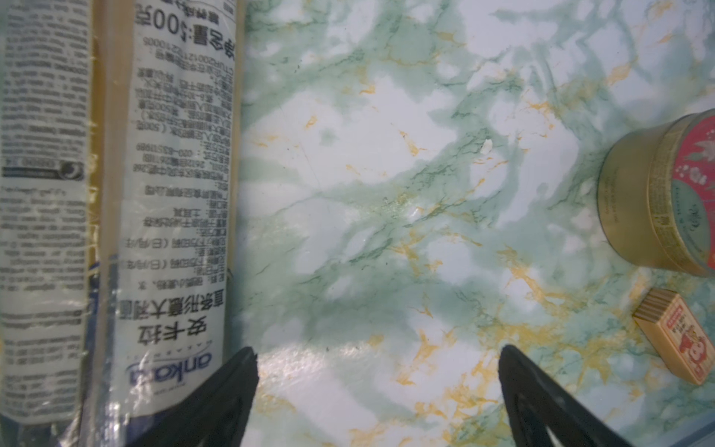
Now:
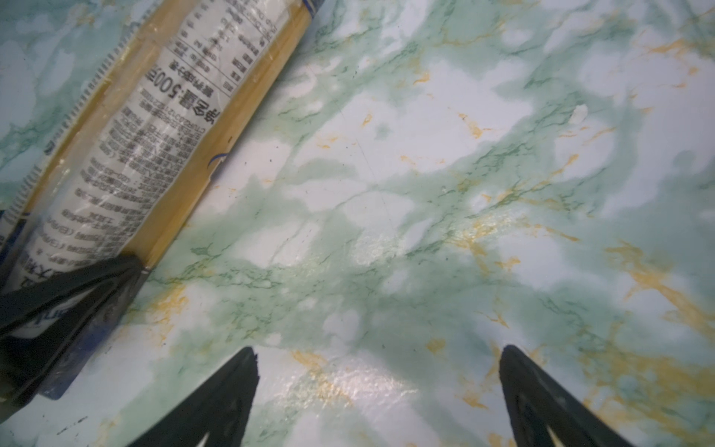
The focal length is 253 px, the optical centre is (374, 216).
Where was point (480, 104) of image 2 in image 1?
[417, 125]
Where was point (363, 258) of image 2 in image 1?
[307, 266]
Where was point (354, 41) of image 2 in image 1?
[296, 31]
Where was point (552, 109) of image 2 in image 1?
[469, 139]
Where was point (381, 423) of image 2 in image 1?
[325, 420]
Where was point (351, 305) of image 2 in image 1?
[295, 314]
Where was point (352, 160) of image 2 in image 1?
[295, 164]
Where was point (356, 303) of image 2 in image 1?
[300, 312]
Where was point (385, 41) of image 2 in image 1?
[331, 40]
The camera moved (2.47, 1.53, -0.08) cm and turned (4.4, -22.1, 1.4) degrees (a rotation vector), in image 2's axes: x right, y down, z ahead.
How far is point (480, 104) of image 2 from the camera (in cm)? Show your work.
Same point in image 1: (417, 125)
Lens distortion: small
With the camera's turn undone = (417, 125) rotated by (-4.4, 22.1, -1.4) degrees = (525, 132)
Shift in x = 525 - 480 = 45 px
Pixels from centre = 525 - 374 = 151 px
Depth = (focal length * move right - pixels from centre * move ahead) / shift = (253 * 2.47 - 151 * (-0.08)) / 45 = (624.91 - (-12.08)) / 45 = 636.99 / 45 = 14.2 cm
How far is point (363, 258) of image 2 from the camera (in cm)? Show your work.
Same point in image 1: (307, 266)
Lens distortion: small
With the camera's turn undone = (307, 266) rotated by (-4.4, 22.1, -1.4) degrees = (407, 286)
Shift in x = 407 - 363 = 44 px
Pixels from centre = 407 - 374 = 33 px
Depth = (focal length * move right - pixels from centre * move ahead) / shift = (253 * 2.47 - 33 * (-0.08)) / 44 = (624.91 - (-2.64)) / 44 = 627.55 / 44 = 14.3 cm
